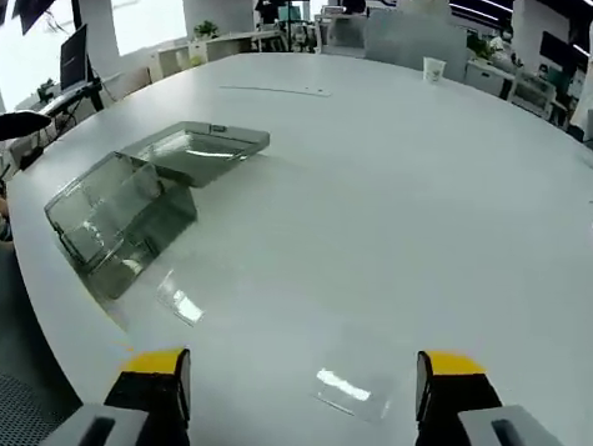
Using depth, how far is the white table at pixel (398, 206) from the spot at (265, 306)?
About 6.1 inches.

How much is the distance from the spot at (184, 220) to the spot at (214, 58)?
About 166.5 inches.

Give the depth of the white table at pixel (398, 206) relative to the camera.
About 9.5 inches.

